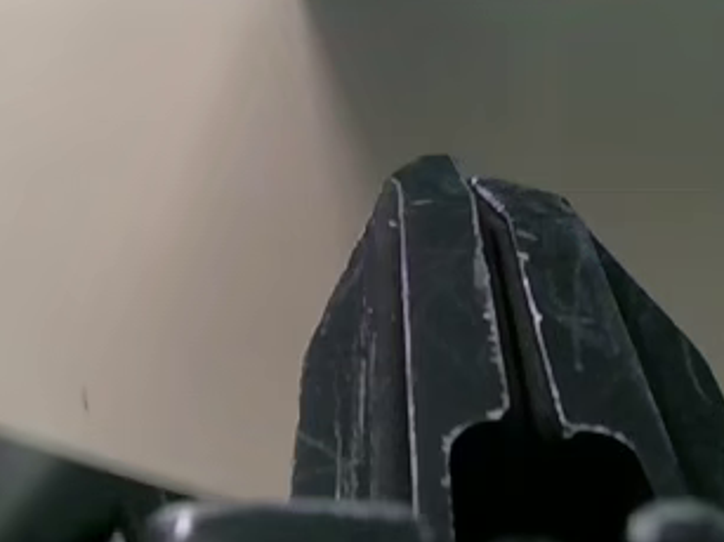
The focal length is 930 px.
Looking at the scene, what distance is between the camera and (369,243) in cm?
7.9

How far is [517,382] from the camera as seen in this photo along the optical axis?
0.213ft

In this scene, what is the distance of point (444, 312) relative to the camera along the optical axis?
0.221ft

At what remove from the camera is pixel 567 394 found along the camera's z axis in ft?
0.207

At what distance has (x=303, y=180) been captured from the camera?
176 mm

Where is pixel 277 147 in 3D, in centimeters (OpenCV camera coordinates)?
(-1.6, -2.4, 18.0)

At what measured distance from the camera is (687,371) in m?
0.069

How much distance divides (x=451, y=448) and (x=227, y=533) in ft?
0.054

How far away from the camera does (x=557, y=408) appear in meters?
0.062

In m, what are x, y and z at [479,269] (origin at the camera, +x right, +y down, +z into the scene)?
(0.009, 0.000, 0.071)

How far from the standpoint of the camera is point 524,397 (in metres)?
0.064

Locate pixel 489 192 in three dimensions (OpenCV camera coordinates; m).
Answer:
(0.011, -0.007, 0.081)

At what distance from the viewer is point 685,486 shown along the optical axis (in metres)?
0.061
